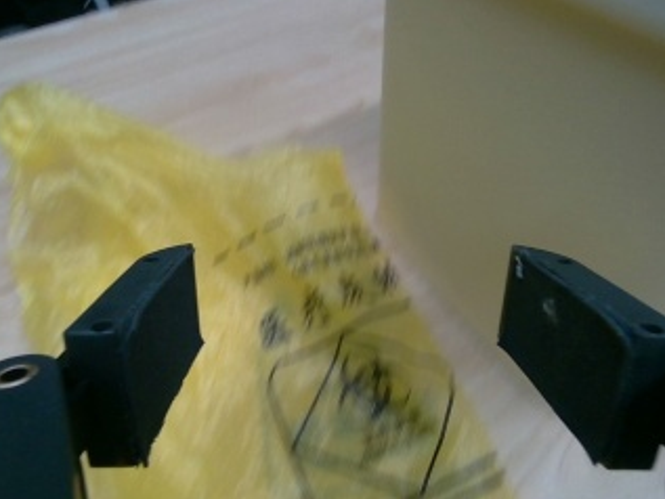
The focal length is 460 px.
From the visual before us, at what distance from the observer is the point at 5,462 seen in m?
0.048

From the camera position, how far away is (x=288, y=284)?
0.192 m

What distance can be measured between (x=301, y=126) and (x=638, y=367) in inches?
9.61

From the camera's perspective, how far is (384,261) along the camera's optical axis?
20.4 cm

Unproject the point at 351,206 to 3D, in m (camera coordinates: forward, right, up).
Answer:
(0.207, 0.008, 0.019)

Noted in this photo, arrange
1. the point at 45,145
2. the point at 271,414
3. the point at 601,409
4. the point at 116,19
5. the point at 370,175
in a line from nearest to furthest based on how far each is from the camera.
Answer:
the point at 601,409 → the point at 271,414 → the point at 45,145 → the point at 370,175 → the point at 116,19

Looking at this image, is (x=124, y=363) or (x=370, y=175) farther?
(x=370, y=175)

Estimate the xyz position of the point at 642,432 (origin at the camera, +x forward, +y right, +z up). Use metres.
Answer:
(0.074, 0.049, -0.029)

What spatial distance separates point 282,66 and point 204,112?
0.239 feet

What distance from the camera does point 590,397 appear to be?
0.256 feet

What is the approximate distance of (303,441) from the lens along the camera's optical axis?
167mm

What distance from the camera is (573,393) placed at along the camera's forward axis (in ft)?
0.270

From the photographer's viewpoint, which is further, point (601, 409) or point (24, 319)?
point (24, 319)

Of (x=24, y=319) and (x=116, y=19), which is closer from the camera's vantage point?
(x=24, y=319)

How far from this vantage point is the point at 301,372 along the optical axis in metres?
0.181

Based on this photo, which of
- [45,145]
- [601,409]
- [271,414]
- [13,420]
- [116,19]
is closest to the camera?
[13,420]

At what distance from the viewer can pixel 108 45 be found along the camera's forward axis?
0.347 meters

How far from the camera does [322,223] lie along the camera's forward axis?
0.196 m

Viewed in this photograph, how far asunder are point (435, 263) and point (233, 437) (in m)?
0.118

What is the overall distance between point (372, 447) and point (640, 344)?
0.382ft

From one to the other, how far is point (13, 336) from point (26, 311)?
1.5cm

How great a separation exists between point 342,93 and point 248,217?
147mm

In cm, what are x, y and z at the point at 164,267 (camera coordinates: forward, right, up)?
(8.7, -3.3, -0.3)
